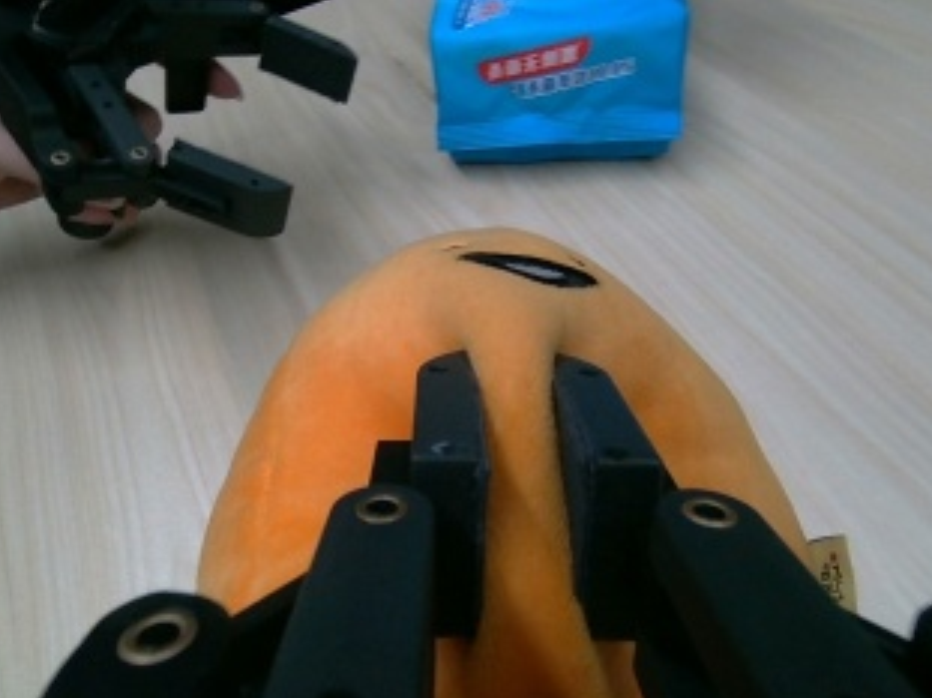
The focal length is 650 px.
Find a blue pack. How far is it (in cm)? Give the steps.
Position in the image: (561, 67)
Edge pixels: (436, 79), (681, 79)
Apparent span = 681 - 436 = 245 px
True span ≈ 10.5 cm
Distance from the camera = focal length × true span / apparent span = 650 × 10.5 / 245 = 27.9 cm
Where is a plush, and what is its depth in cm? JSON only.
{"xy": [343, 408], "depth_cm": 11.8}
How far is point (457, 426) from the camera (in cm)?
8.1
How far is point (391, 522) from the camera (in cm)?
6.7
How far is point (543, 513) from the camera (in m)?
0.086
